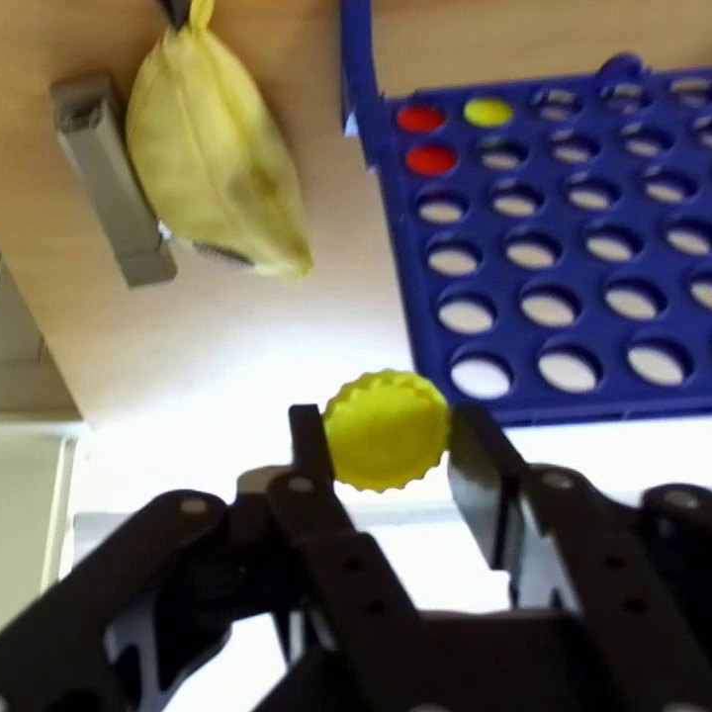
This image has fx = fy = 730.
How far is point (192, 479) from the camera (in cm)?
88.9
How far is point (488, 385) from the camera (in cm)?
29.4
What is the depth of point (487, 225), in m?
0.33
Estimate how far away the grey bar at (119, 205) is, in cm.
44.1
